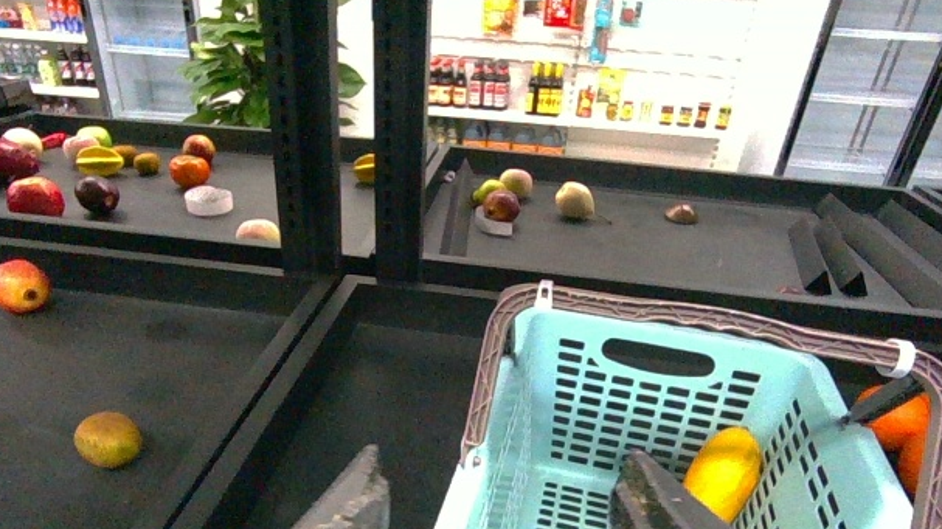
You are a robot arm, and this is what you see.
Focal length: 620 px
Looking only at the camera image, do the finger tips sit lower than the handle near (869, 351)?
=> yes
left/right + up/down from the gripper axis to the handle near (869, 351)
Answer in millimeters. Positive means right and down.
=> (242, 122)
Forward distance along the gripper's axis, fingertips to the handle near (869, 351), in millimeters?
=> 235
